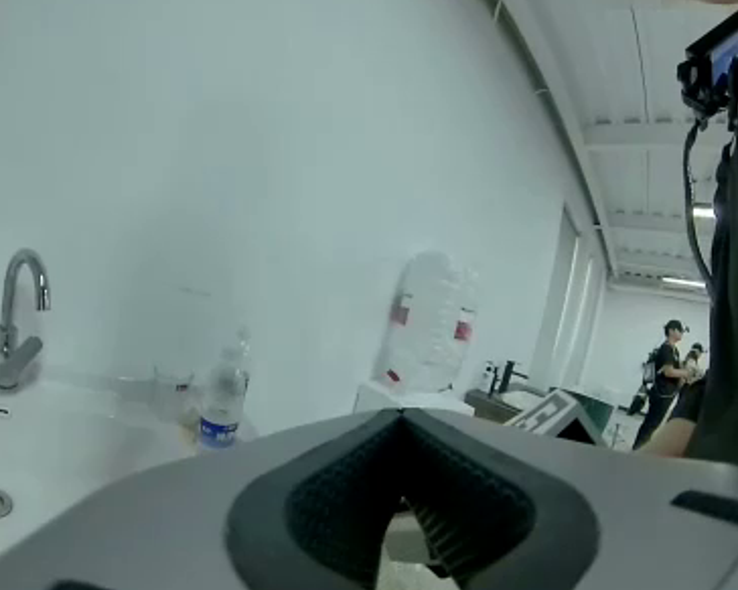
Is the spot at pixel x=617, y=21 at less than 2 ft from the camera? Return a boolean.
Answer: false
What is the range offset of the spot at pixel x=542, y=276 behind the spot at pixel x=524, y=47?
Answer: 2.1 ft
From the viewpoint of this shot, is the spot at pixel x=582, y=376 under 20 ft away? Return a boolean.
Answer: true
